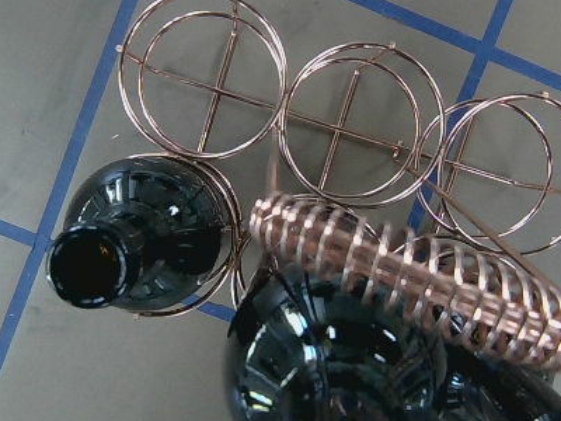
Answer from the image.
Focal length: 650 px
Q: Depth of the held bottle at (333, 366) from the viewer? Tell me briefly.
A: In this image, the depth of the held bottle at (333, 366) is roughly 177 mm.
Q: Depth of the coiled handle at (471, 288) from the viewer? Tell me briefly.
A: In this image, the depth of the coiled handle at (471, 288) is roughly 144 mm.
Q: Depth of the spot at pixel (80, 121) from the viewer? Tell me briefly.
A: In this image, the depth of the spot at pixel (80, 121) is roughly 449 mm.
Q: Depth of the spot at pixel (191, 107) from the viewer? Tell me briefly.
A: In this image, the depth of the spot at pixel (191, 107) is roughly 448 mm.
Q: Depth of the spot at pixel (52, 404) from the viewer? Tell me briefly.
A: In this image, the depth of the spot at pixel (52, 404) is roughly 473 mm.
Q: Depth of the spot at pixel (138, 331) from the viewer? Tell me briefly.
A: In this image, the depth of the spot at pixel (138, 331) is roughly 467 mm.
